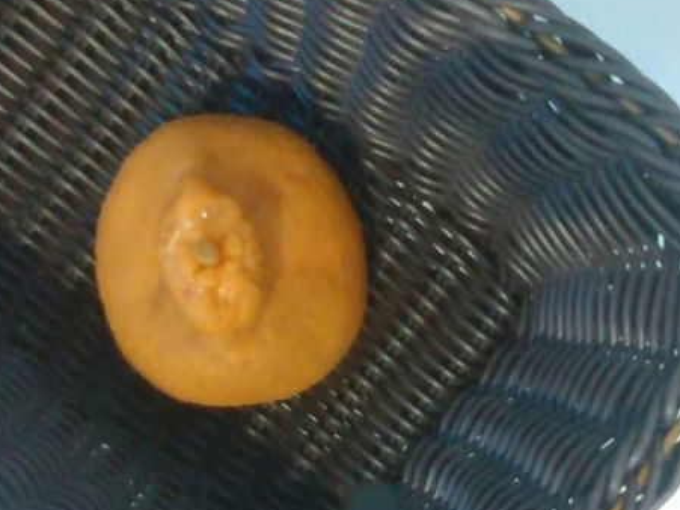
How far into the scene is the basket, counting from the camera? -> 0.268 m
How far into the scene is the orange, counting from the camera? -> 0.239 m
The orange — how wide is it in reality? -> 0.095 m
